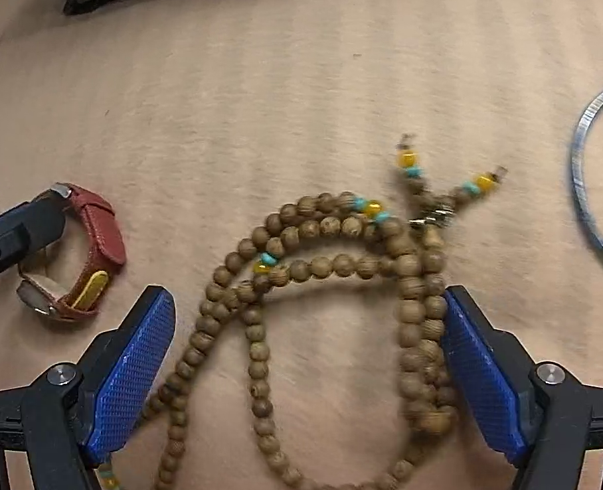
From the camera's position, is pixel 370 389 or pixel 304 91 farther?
pixel 304 91

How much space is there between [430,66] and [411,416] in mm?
116

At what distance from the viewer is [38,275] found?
160 mm

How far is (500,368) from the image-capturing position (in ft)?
0.262

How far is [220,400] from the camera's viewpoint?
13.3cm

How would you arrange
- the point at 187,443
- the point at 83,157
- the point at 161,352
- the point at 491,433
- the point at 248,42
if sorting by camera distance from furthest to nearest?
the point at 83,157 → the point at 248,42 → the point at 187,443 → the point at 161,352 → the point at 491,433

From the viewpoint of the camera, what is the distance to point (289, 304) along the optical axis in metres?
0.130

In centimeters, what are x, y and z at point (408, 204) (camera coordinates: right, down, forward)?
(3.3, -1.2, 12.4)

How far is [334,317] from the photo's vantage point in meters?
0.126

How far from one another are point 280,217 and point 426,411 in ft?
0.252

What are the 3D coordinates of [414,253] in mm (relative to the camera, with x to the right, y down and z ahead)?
(33, 3, 117)

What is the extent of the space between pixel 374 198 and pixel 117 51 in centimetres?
16.1

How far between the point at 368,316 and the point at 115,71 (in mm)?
171

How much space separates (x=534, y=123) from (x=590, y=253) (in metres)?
0.046

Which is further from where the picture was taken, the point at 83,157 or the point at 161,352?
the point at 83,157

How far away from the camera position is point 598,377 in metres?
0.095

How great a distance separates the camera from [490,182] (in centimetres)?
11.5

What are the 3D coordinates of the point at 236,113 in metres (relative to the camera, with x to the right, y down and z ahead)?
(-0.026, -0.051, 0.151)

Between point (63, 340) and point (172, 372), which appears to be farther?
point (63, 340)

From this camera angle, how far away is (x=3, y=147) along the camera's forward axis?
20.7cm

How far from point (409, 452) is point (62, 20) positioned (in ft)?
1.020

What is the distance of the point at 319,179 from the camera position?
0.444 ft

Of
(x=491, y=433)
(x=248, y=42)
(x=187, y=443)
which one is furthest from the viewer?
(x=248, y=42)
